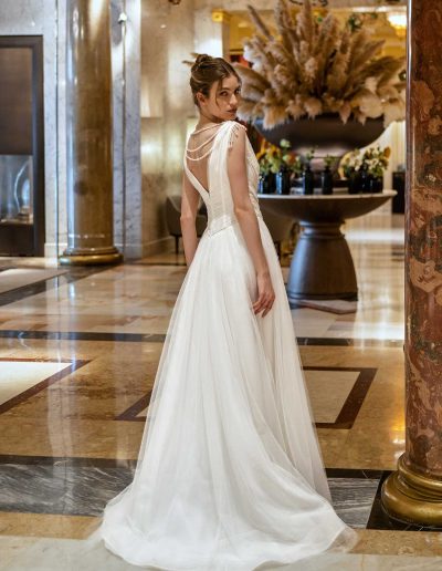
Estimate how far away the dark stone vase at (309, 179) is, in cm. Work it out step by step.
Endpoints: (308, 164), (308, 195)
Actual size: about 26.2 cm
Apparent size = 195 - 164 = 31 px
Focal length: about 1050 px
Distance from the camera = focal length * actual size / apparent size = 1050 * 26.2 / 31 = 887.4 cm
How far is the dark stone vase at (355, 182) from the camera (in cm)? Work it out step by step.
Endpoints: (354, 171), (354, 194)
Actual size: about 19.5 cm
Apparent size = 194 - 171 = 23 px
Distance from the camera = focal length * actual size / apparent size = 1050 * 19.5 / 23 = 890.2 cm
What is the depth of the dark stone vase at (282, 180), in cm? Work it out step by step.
Endpoints: (283, 166), (283, 195)
Actual size: about 24.3 cm
Apparent size = 195 - 166 = 29 px
Distance from the camera = focal length * actual size / apparent size = 1050 * 24.3 / 29 = 879.8 cm
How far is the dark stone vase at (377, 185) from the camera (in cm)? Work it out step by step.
Endpoints: (376, 176), (376, 193)
Actual size: about 14.8 cm
Apparent size = 193 - 176 = 17 px
Distance from the camera = focal length * actual size / apparent size = 1050 * 14.8 / 17 = 914.1 cm
